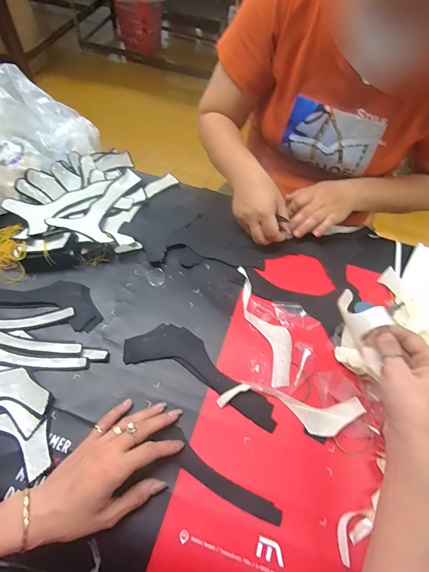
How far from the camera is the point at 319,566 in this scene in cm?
30.8

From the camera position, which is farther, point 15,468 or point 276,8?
point 276,8

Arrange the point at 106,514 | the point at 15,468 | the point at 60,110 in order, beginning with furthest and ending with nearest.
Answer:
the point at 60,110
the point at 15,468
the point at 106,514

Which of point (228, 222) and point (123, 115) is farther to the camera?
point (123, 115)

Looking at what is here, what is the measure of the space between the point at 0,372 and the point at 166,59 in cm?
241.0

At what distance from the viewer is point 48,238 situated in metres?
0.45

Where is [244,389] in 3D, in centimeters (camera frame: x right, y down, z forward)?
(3.6, 12.3, 37.7)

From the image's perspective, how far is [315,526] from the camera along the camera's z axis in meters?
0.33

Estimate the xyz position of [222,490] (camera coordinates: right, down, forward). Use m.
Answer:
(0.008, 0.217, 0.337)

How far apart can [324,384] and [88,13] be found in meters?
2.35

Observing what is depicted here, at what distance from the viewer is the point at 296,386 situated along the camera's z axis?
395 millimetres

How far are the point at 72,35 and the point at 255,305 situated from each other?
7.101ft

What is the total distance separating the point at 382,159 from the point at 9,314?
60.6 centimetres

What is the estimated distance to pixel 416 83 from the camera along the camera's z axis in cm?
42.7

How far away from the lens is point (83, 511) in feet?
0.94

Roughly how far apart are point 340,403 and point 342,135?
0.41 metres

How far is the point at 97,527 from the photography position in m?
0.29

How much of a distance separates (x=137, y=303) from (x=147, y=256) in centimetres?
8.2

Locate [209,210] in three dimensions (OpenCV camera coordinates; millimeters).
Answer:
(-9, -129, 545)

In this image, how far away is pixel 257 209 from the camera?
0.46 meters

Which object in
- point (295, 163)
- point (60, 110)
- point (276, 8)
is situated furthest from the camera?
point (295, 163)

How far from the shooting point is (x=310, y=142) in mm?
532
